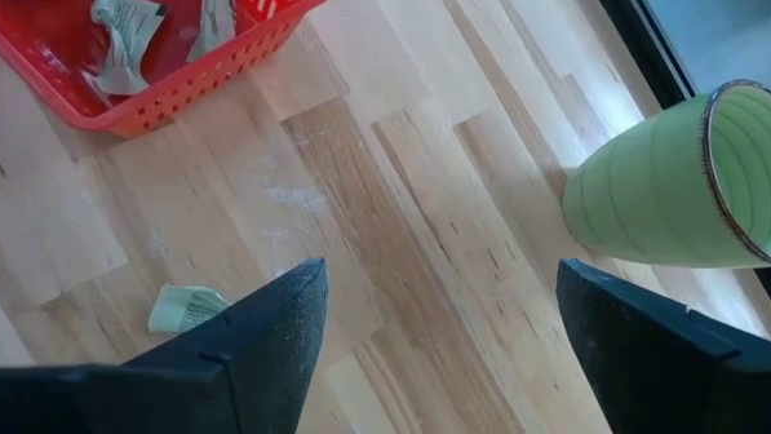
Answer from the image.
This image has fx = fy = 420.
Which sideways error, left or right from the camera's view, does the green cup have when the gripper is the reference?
Right.
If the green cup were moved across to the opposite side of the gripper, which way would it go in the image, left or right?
Left.
